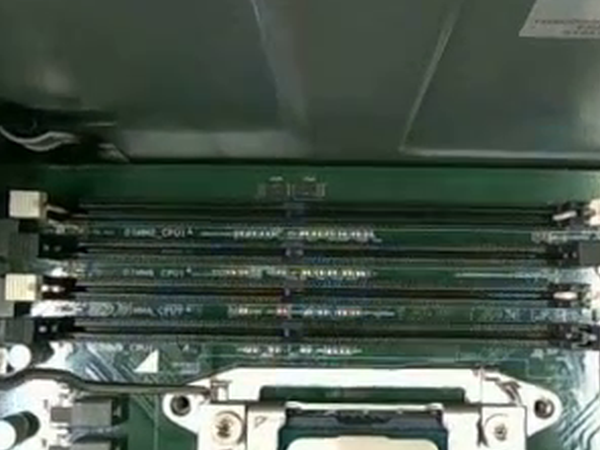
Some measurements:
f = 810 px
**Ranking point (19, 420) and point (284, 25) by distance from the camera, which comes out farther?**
point (19, 420)

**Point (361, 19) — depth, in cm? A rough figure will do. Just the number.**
11

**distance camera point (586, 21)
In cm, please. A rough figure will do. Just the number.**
11

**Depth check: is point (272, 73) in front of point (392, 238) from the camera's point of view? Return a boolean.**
true

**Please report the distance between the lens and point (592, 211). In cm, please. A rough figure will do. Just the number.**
19

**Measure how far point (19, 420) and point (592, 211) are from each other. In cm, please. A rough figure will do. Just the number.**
15

